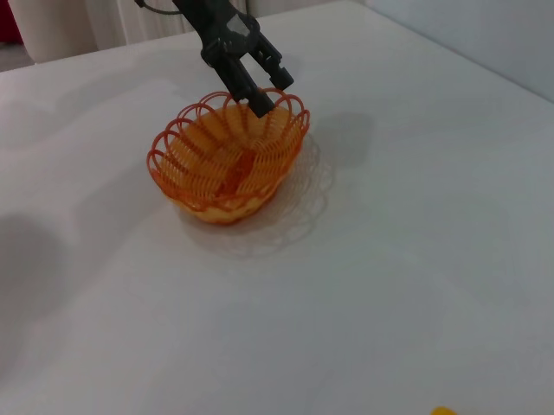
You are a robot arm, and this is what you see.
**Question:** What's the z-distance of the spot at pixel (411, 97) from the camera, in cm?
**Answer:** about 57.1 cm

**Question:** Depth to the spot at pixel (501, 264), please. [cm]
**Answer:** about 36.5 cm

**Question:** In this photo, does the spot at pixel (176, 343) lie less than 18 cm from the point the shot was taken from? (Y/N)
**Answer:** N

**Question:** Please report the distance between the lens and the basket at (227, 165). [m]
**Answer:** about 0.485 m

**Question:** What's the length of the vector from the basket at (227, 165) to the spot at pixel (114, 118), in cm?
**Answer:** about 17.5 cm

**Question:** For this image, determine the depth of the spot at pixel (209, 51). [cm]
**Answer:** about 42.9 cm

